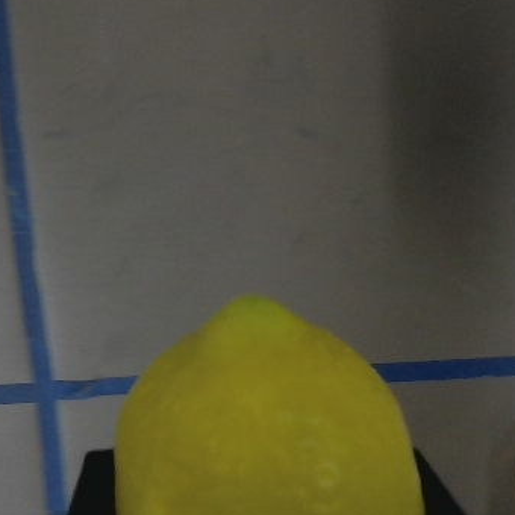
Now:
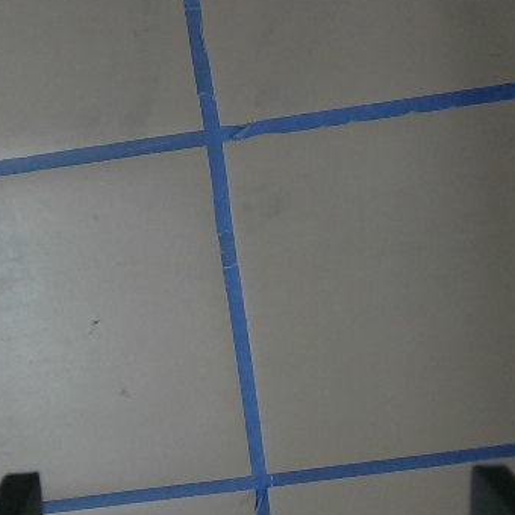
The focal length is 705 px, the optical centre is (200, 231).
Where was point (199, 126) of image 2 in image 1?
[26, 378]
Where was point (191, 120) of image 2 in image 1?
[17, 371]
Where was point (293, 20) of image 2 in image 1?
[155, 260]
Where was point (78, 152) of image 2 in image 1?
out of view
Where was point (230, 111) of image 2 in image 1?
[68, 364]
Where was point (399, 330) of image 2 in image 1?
out of view
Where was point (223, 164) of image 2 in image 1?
[57, 425]
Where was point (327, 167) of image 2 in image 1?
hidden
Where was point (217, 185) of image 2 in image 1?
[45, 452]
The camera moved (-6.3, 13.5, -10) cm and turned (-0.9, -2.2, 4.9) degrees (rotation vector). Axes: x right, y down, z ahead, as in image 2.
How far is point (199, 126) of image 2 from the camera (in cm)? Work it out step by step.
Match in image 1: (26, 378)
Lens distortion: small
With the camera's turn undone = (26, 378) rotated by (0.9, 2.2, -4.9) degrees = (67, 378)
Parallax in y = 378 - 126 = 252 px
Pixels from centre = 378 - 231 = 147 px
Depth = (focal length × move down - pixels from centre × move ahead) / parallax = (705 × 13.5 - 147 × (-10)) / 252 = (9517.5 - (-1470)) / 252 = 10987.5 / 252 = 43.6 cm
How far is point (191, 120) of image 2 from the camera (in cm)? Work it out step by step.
Match in image 1: (17, 371)
Lens distortion: small
With the camera's turn undone = (17, 371) rotated by (0.9, 2.2, -4.9) degrees = (58, 372)
Parallax in y = 372 - 120 = 252 px
Pixels from centre = 372 - 231 = 141 px
Depth = (focal length × move down - pixels from centre × move ahead) / parallax = (705 × 13.5 - 141 × (-10)) / 252 = (9517.5 - (-1410)) / 252 = 10927.5 / 252 = 43.4 cm
